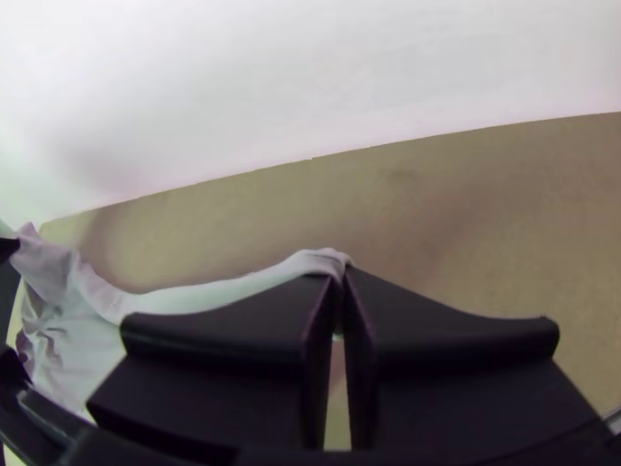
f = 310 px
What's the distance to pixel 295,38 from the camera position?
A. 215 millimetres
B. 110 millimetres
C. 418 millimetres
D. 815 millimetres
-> A
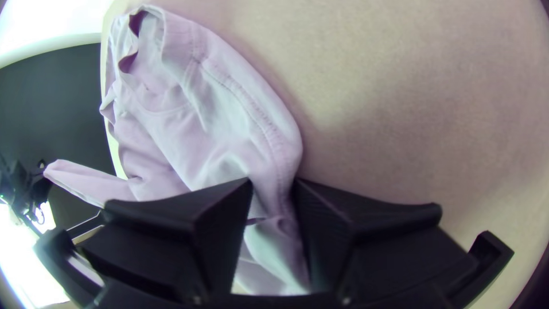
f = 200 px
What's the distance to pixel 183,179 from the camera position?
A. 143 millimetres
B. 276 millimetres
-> A
